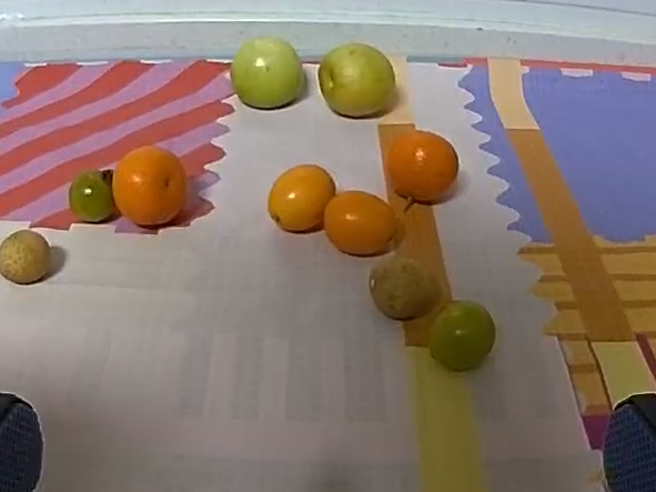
What's the green apple located at (359,84)'s width in cm? Digits only. 5.0
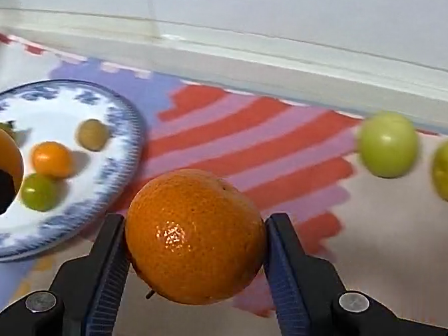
What's the oval orange fruit located at (196,234)'s width in cm? Digits only. 4.0
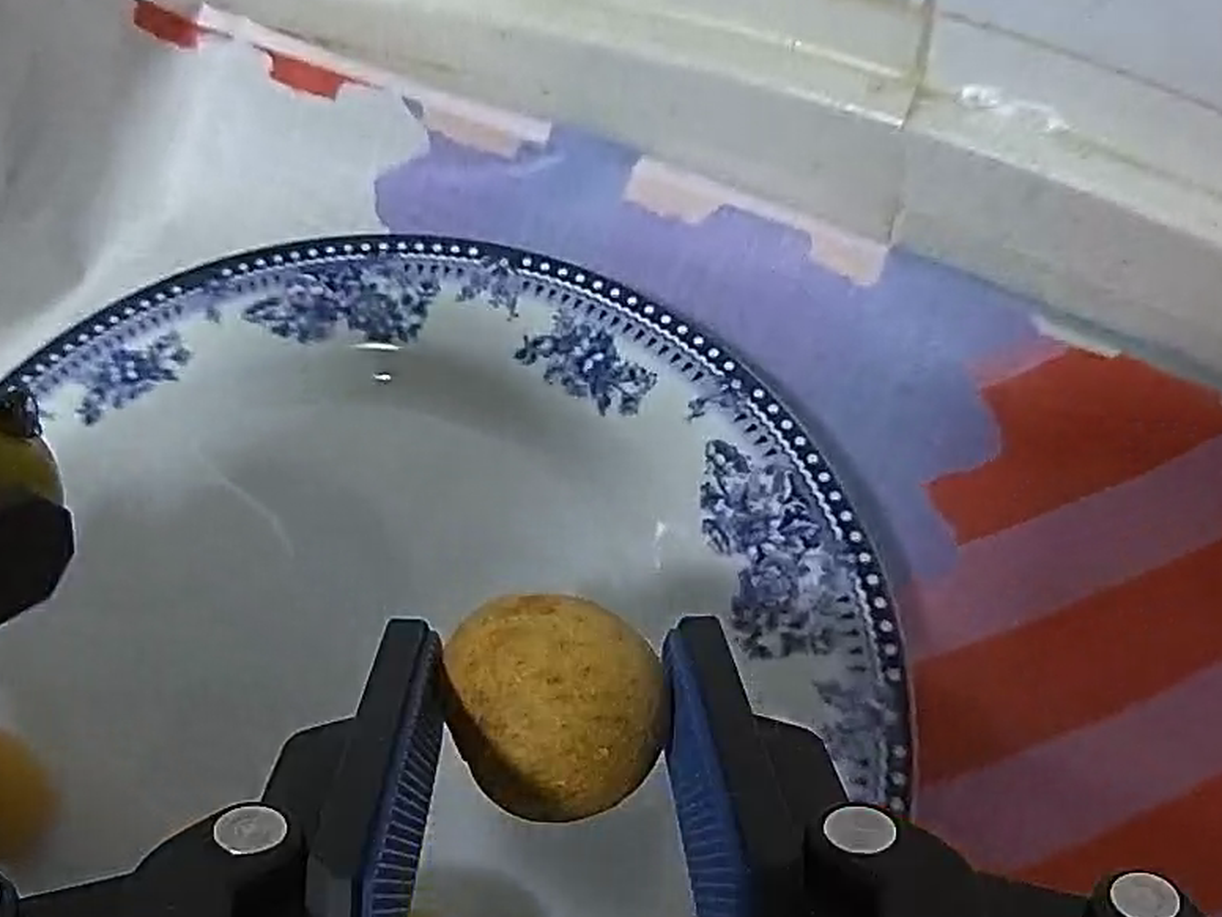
What's the dull yellow-brown fruit located at (558,698)'s width in cm? Digits only. 2.6
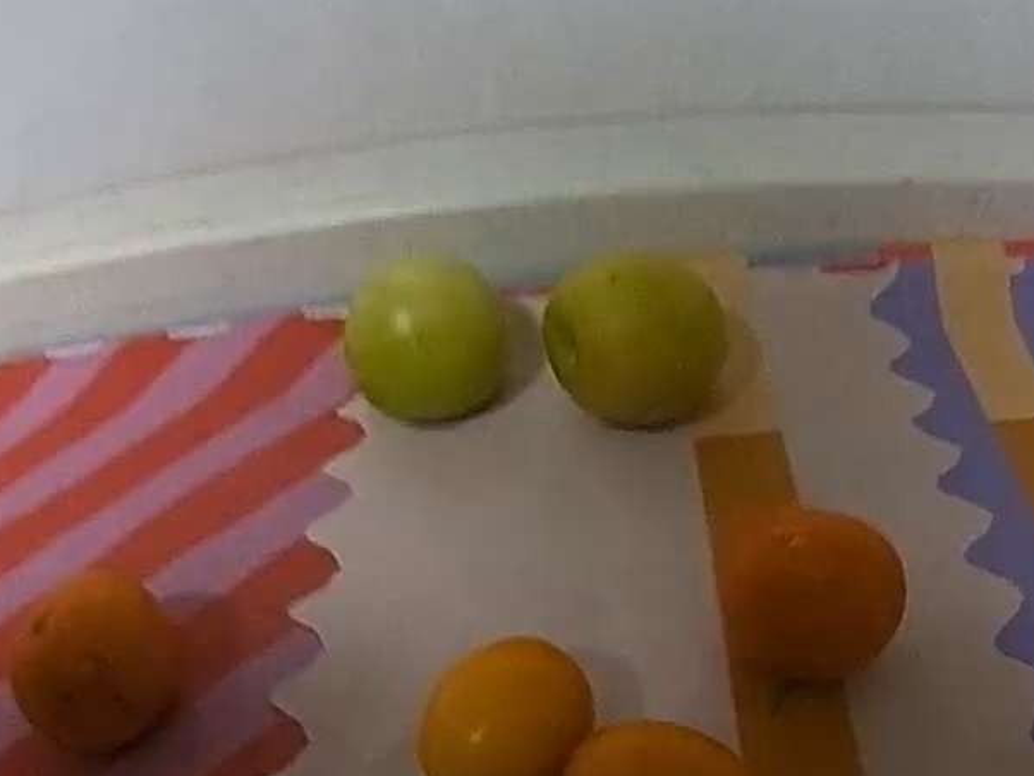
What's the smaller orange located at (808,581)'s width in cm? Digits only. 4.0
